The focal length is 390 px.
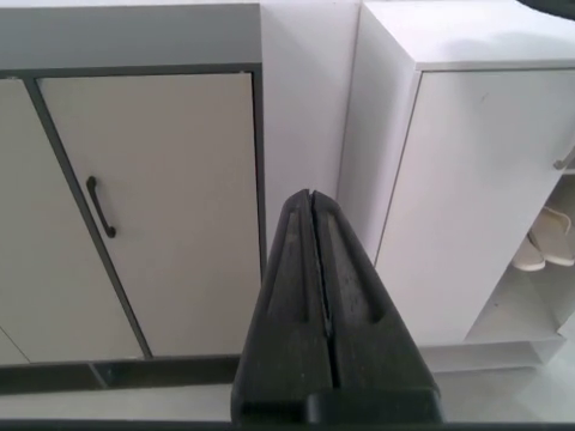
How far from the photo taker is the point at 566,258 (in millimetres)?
742

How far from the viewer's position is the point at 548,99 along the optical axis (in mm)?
476

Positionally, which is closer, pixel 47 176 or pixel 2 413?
pixel 47 176

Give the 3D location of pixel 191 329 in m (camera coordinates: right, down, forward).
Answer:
(-0.187, 0.222, 0.746)

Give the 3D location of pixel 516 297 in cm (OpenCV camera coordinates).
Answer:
(55.1, 19.8, 93.8)

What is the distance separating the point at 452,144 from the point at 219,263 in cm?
38.4

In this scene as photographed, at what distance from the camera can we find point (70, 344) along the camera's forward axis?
74.5cm

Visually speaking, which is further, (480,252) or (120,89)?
(480,252)

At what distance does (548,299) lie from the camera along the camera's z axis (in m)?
0.908

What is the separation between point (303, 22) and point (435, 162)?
324mm

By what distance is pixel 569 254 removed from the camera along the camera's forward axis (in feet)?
2.466

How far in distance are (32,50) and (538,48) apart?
23.49 inches

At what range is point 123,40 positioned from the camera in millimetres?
483

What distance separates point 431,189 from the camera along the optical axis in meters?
0.554

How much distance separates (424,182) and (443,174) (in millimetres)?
27

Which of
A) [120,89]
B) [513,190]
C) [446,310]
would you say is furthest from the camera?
[446,310]

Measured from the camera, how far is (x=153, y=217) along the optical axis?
1.811ft

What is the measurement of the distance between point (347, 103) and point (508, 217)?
33.8 centimetres

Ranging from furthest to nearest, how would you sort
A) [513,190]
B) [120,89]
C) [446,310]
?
[446,310]
[513,190]
[120,89]

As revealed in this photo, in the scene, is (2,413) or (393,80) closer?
(393,80)

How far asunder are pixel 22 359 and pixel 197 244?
498 millimetres

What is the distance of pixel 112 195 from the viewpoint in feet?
1.710

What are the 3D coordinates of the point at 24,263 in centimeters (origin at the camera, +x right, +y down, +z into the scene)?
(-40.8, 7.5, 59.1)
